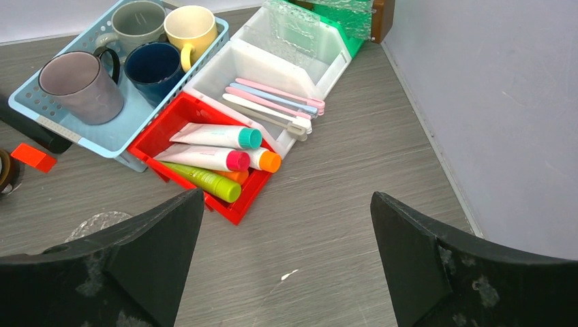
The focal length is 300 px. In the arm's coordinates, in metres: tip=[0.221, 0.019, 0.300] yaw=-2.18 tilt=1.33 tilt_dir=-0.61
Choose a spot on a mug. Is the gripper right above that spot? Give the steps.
Mug: at (189, 22)
Going straight down, the gripper lands at: (289, 267)
Gap right in the picture ≈ -0.165 m
Gap up in the picture ≈ 0.370 m
Picture right, in the arm's axes = (cos(yaw), sin(yaw)) = (cos(-2.18), sin(-2.18)) = (-0.572, -0.820)
Picture up, in the arm's axes = (-sin(yaw), cos(yaw)) = (0.820, -0.572)
Move = gap right * picture right + gap up * picture up = -0.165 * (-0.572, -0.820) + 0.370 * (0.820, -0.572) = (0.398, -0.076) m
New position = tip + move = (0.221, 0.019) + (0.398, -0.076) = (0.619, -0.057) m
Distance to move = sqrt(0.398^2 + (-0.076)^2) = 0.405 m
Lined up (within 0.02 m)? 0.405 >= 0.02, so no
